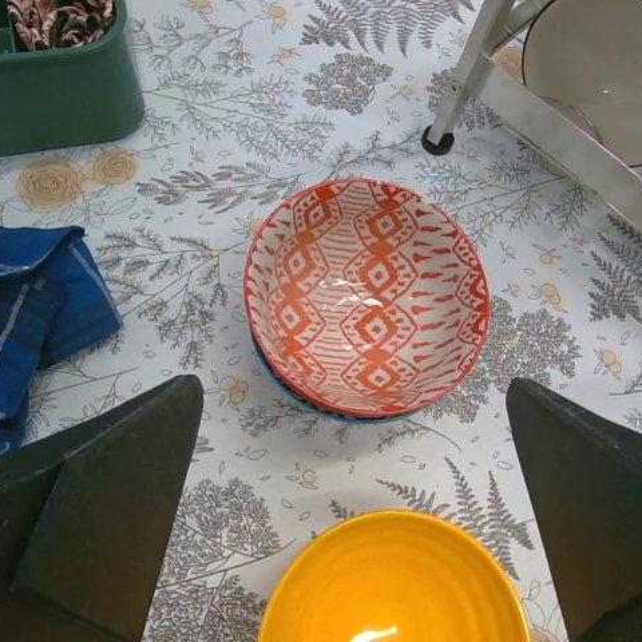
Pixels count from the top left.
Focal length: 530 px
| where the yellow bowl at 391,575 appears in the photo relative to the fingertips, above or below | below |
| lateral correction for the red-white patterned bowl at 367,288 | 0.5 centimetres to the right |
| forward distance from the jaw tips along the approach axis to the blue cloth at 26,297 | 10.4 centimetres |
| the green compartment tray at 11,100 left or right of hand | left |
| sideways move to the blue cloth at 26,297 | 17.5 centimetres to the left |
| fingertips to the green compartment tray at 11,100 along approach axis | 20.3 centimetres |
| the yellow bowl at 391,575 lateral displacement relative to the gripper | 1.8 centimetres to the right |
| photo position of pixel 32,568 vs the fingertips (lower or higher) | lower |
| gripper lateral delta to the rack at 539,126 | 11.4 centimetres to the right |
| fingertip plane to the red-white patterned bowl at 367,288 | 12.2 centimetres |
